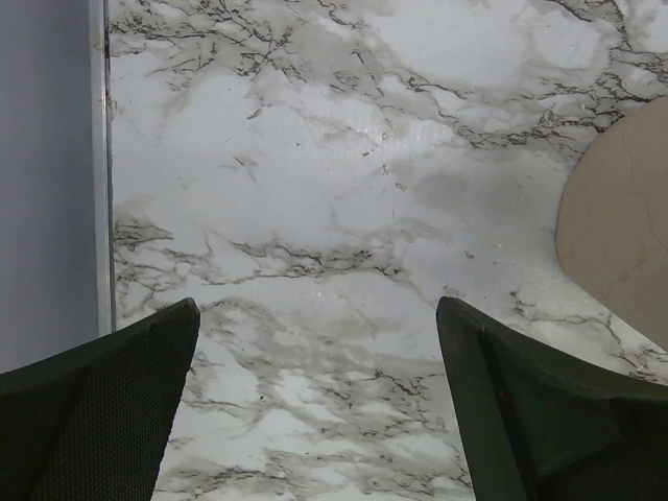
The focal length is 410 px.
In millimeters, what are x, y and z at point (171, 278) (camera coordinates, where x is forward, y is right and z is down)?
(258, -105, 14)

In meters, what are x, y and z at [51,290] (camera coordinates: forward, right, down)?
(0.260, -0.184, 0.022)

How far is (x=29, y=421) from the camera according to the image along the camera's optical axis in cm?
6.6

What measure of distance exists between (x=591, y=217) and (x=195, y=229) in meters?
0.210

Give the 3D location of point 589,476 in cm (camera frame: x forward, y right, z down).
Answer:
(6.6, 4.1, 3.6)

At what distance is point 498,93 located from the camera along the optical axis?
208 mm

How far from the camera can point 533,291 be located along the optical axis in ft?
0.741

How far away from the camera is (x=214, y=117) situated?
0.233 meters

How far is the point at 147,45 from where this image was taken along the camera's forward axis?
231 millimetres

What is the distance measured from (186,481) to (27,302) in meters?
0.163

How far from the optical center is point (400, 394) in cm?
25.1

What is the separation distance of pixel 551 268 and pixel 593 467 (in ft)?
0.581

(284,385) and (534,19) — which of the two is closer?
(534,19)

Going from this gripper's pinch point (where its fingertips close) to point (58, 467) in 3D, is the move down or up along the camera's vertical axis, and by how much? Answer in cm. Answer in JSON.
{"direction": "down", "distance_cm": 2.0}

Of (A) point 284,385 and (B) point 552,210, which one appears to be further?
(A) point 284,385

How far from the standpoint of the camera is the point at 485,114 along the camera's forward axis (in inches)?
8.30

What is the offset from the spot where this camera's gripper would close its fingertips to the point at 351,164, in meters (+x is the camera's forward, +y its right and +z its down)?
(0.077, 0.015, -0.069)

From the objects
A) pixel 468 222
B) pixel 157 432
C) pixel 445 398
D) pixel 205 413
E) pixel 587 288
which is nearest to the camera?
pixel 157 432

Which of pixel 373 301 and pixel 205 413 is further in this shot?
pixel 205 413

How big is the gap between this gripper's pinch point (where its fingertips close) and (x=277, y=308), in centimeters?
10.7

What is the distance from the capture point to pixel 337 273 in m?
0.241

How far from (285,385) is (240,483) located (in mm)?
87

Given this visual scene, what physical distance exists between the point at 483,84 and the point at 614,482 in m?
0.194

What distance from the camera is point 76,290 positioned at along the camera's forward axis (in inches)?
10.93

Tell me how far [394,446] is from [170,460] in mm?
160

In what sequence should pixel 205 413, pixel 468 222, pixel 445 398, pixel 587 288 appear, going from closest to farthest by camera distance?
pixel 587 288 < pixel 468 222 < pixel 445 398 < pixel 205 413

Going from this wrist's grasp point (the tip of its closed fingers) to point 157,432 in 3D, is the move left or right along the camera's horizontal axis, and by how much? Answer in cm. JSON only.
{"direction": "left", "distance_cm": 4.3}
